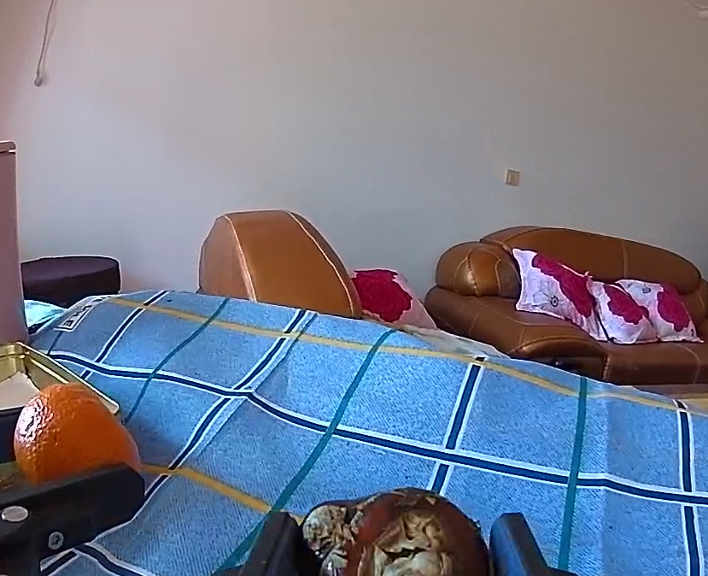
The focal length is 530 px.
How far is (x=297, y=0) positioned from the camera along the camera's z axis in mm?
2354

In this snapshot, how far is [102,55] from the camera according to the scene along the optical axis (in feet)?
7.10

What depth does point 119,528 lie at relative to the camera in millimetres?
237

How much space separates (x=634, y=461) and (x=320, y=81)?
2508mm

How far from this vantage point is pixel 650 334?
7.672ft

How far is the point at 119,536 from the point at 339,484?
0.426 feet

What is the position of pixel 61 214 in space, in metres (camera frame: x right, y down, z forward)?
(-1.420, -0.420, 2.276)

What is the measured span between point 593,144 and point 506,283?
126.0 cm

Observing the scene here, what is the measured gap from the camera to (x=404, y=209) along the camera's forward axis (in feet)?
8.95

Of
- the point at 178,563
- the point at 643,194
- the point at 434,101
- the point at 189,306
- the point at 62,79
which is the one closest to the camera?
the point at 178,563

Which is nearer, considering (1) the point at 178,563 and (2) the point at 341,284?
(1) the point at 178,563

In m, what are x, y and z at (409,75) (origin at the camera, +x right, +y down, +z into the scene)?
(0.268, -1.125, 2.589)

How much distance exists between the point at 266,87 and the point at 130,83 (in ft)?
2.19

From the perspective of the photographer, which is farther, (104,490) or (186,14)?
(186,14)

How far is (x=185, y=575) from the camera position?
211mm

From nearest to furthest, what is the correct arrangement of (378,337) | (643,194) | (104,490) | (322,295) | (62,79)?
(104,490) → (378,337) → (322,295) → (62,79) → (643,194)

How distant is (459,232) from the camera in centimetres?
283.5

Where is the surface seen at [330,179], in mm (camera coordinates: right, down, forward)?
(-123, -550, 2603)

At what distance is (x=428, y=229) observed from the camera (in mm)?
2783

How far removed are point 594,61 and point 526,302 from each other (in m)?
1.76

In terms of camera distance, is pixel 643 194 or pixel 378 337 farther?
pixel 643 194

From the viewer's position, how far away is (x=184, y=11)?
7.298 feet

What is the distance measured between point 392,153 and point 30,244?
188.0 cm
